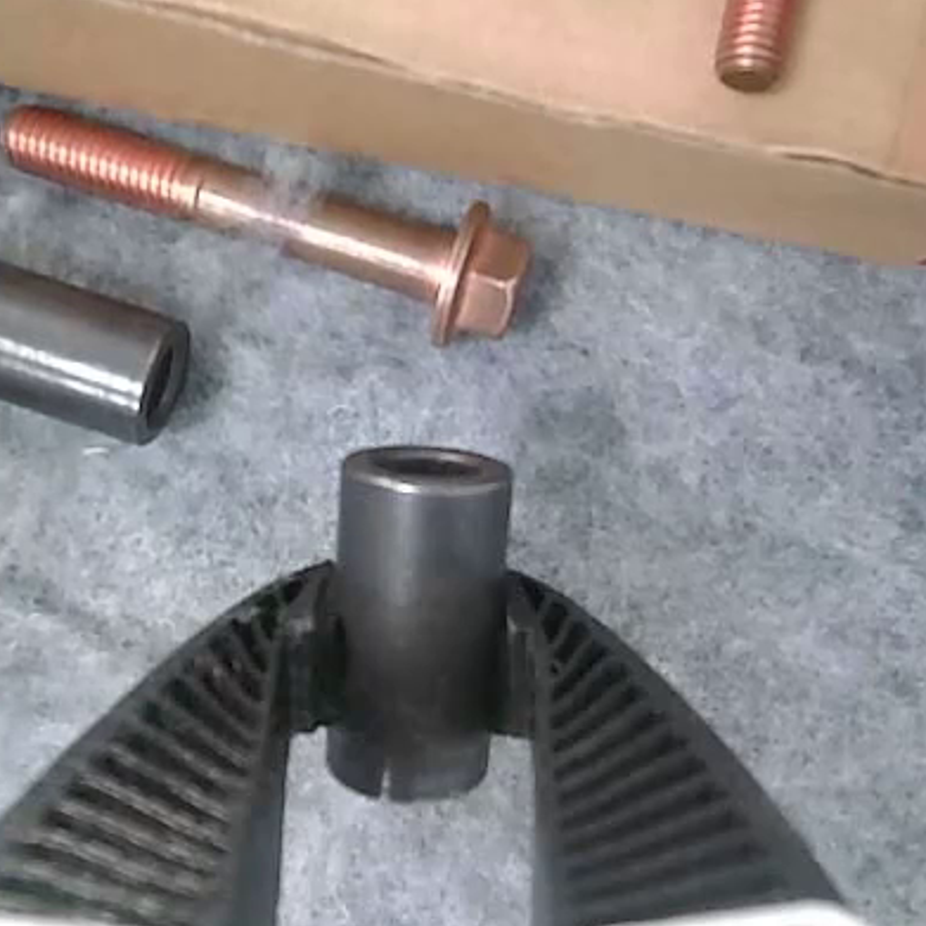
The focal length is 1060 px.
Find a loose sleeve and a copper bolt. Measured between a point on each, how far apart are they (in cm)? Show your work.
Loose sleeve: at (41, 339), depth ≈ 13.8 cm
Copper bolt: at (273, 214), depth ≈ 14.7 cm
Difference in the image plane ≈ 3.3 cm
Depth difference = 14.7 − 13.8 = 0.9 cm
Distance = √(difference in the image plane² + depth difference²) = √(3.3² + 0.9²) = 3.4 cm
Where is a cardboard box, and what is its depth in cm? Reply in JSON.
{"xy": [415, 72], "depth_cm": 11.9}
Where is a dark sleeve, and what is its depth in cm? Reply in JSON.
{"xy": [418, 571], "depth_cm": 11.0}
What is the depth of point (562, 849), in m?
0.088
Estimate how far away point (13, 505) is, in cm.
14.9
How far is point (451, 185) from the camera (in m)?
0.156
